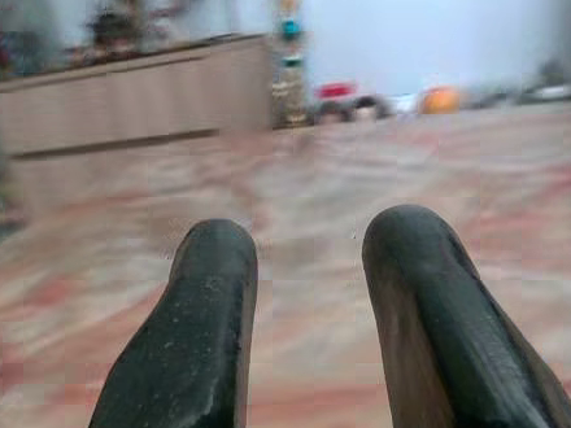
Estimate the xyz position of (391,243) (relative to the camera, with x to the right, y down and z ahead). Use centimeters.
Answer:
(1.9, 0.5, 9.3)

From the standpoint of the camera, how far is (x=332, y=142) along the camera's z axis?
0.82 m

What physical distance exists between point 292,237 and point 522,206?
0.21 m

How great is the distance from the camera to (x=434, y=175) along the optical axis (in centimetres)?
59.1

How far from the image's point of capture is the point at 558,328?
0.30m

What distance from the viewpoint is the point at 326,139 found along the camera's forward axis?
834 mm

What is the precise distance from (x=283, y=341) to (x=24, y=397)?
15.9 centimetres

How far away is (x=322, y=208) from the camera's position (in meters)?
0.53

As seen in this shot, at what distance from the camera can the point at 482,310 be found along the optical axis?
0.226ft

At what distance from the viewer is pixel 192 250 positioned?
90mm

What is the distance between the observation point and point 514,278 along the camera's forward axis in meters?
0.36

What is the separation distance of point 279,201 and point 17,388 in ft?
1.06

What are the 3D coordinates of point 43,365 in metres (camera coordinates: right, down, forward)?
(-0.158, 0.098, 0.336)

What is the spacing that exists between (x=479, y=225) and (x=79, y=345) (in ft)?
1.08

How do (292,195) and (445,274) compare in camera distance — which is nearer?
(445,274)

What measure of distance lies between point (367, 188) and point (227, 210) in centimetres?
15.5

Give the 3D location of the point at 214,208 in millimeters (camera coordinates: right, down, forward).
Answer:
(-79, -7, 584)

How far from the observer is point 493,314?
6.9cm

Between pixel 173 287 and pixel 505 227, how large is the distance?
41.1 cm

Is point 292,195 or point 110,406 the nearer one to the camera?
point 110,406
